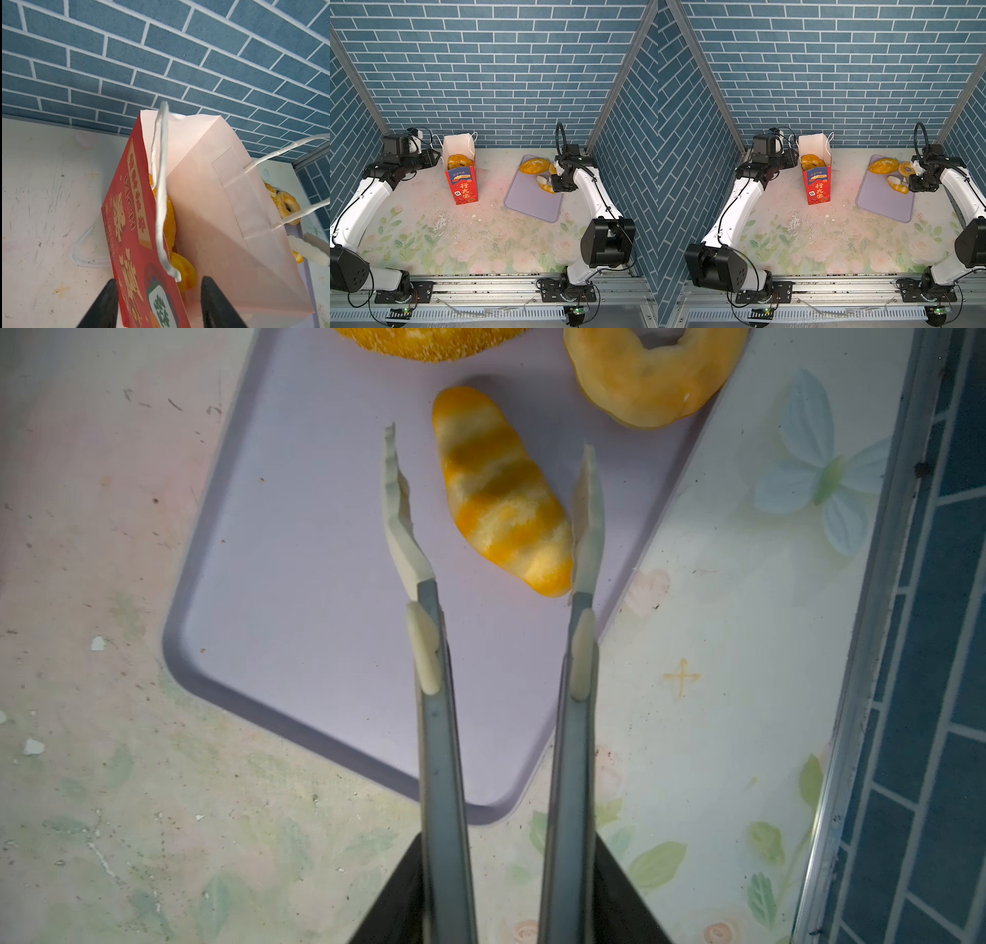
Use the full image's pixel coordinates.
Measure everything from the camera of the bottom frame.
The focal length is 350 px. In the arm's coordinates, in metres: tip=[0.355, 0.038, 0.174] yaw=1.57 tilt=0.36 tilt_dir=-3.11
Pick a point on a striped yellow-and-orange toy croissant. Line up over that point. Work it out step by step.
Striped yellow-and-orange toy croissant: at (501, 493)
Where the gripper would land: (500, 701)
Error right in the picture ≈ 0.001 m
Error up in the picture ≈ 0.121 m
Picture right, in the arm's axes = (cos(yaw), sin(yaw)) = (cos(1.57), sin(1.57)) = (0.001, 1.000)
Picture up, in the arm's axes = (-sin(yaw), cos(yaw)) = (-1.000, 0.001)
Move = error right * picture right + error up * picture up = 0.001 * (0.001, 1.000) + 0.121 * (-1.000, 0.001) = (-0.121, 0.001) m
Target = tip + move = (0.355, 0.038) + (-0.121, 0.001) = (0.234, 0.039) m
Distance to move = sqrt((-0.121)^2 + 0.001^2) = 0.121 m
Already lined up (within 0.02 m)? 0.121 >= 0.02, so no
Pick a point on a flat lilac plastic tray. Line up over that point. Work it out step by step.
Flat lilac plastic tray: at (299, 568)
Where the gripper would land: (500, 701)
Error right in the picture ≈ -0.138 m
Error up in the picture ≈ 0.088 m
Picture right, in the arm's axes = (cos(yaw), sin(yaw)) = (cos(1.57), sin(1.57)) = (0.001, 1.000)
Picture up, in the arm's axes = (-sin(yaw), cos(yaw)) = (-1.000, 0.001)
Move = error right * picture right + error up * picture up = -0.138 * (0.001, 1.000) + 0.088 * (-1.000, 0.001) = (-0.088, -0.138) m
Target = tip + move = (0.355, 0.038) + (-0.088, -0.138) = (0.267, -0.100) m
Distance to move = sqrt((-0.088)^2 + (-0.138)^2) = 0.164 m
Already lined up (within 0.02 m)? 0.164 >= 0.02, so no
